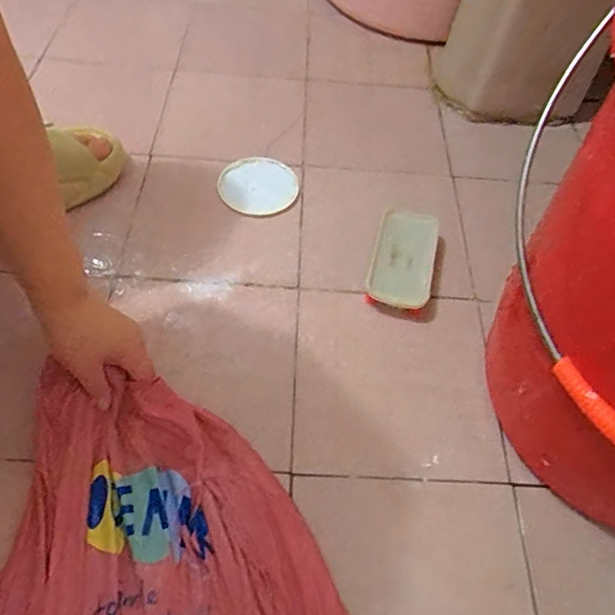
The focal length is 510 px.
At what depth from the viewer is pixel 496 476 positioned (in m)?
0.47

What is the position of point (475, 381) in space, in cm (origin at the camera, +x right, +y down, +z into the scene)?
(17.0, 7.5, 51.3)

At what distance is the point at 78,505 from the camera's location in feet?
1.37

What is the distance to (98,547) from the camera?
404mm

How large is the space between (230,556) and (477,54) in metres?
0.89

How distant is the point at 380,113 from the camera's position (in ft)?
2.45

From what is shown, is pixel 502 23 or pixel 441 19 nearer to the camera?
pixel 502 23

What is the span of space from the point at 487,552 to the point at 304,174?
47.1 centimetres

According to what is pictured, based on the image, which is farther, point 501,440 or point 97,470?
point 501,440

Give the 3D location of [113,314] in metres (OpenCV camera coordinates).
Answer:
(-0.168, 0.006, 0.439)

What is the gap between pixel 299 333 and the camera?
0.53 metres

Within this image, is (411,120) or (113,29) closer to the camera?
(411,120)

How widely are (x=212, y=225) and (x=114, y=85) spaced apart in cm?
31.7

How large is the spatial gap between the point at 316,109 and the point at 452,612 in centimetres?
64.4

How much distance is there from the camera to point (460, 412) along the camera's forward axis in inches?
19.54

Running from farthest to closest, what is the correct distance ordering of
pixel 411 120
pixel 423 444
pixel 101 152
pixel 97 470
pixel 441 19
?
pixel 441 19 → pixel 411 120 → pixel 101 152 → pixel 423 444 → pixel 97 470

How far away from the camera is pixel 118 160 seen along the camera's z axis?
2.057ft

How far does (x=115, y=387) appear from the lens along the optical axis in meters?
0.45

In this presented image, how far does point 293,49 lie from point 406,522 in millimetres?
696

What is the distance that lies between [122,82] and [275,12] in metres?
0.30

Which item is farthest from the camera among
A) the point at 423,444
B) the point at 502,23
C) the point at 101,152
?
the point at 502,23

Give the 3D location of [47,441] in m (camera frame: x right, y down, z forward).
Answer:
(-0.222, 0.115, 0.431)

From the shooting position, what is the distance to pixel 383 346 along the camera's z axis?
0.53 meters
